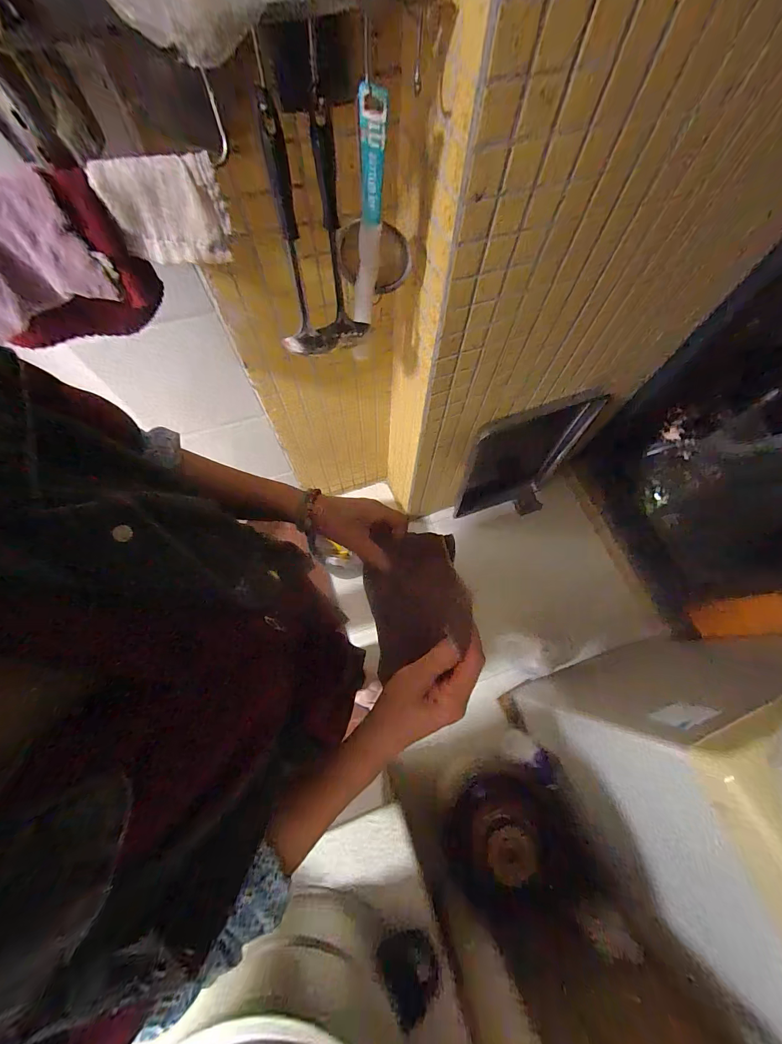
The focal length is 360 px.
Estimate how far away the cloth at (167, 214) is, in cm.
39.3
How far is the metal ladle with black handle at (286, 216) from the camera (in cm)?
47.8
